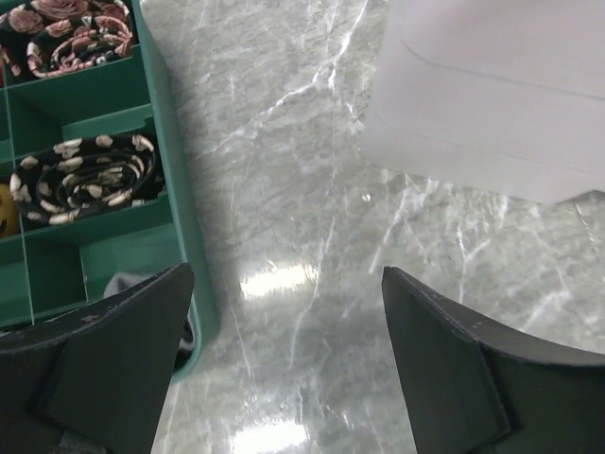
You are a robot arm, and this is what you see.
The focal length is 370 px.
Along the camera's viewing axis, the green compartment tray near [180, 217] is 249 mm out.
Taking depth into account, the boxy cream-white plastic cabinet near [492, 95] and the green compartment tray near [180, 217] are 201 mm apart.
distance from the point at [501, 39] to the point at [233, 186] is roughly 236 mm
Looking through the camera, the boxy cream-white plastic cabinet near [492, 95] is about 194 mm away.
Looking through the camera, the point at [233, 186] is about 336 mm away.
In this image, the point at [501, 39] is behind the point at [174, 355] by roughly 26 mm.
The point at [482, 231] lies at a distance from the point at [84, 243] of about 349 mm.
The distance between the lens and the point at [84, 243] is 322 mm.
